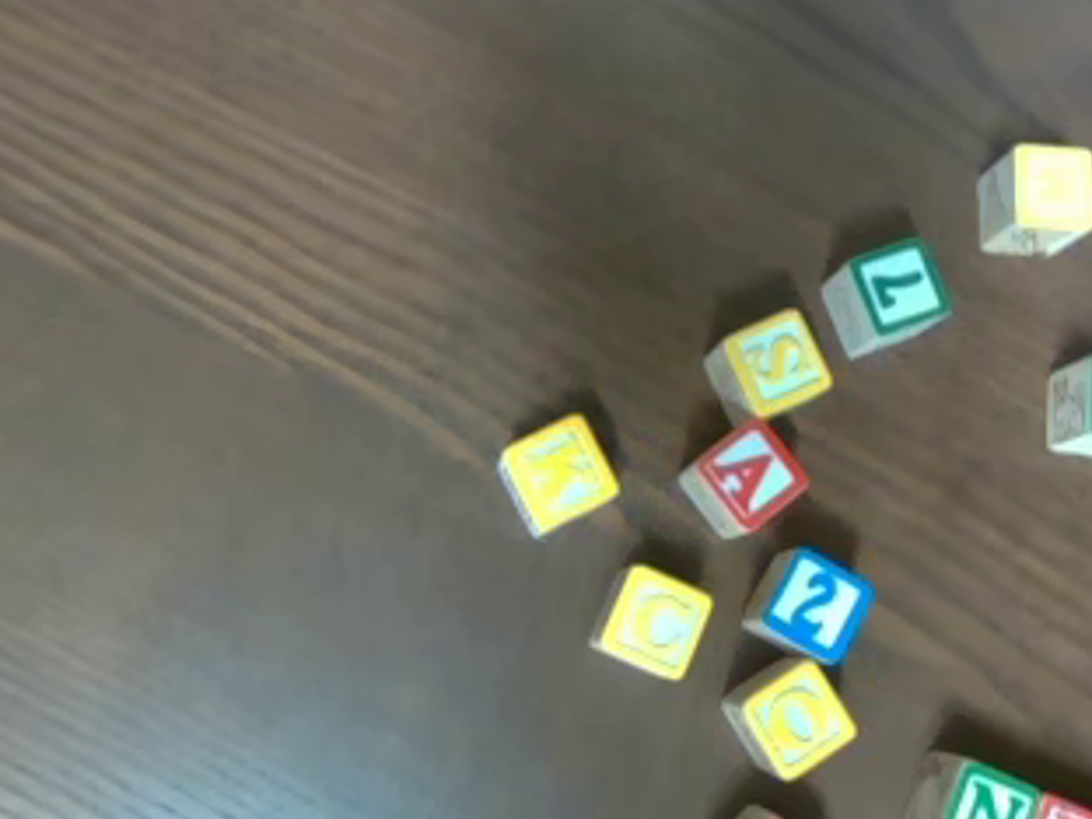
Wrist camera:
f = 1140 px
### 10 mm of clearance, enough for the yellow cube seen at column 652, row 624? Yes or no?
no

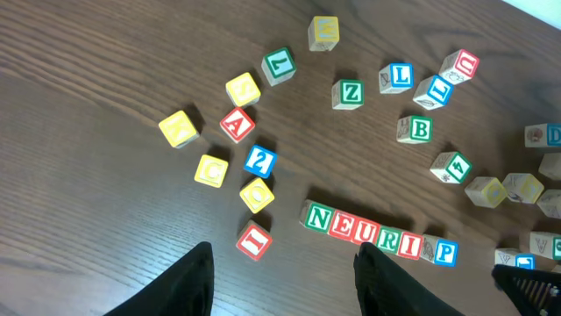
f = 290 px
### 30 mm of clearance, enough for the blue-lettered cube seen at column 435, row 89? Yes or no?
no

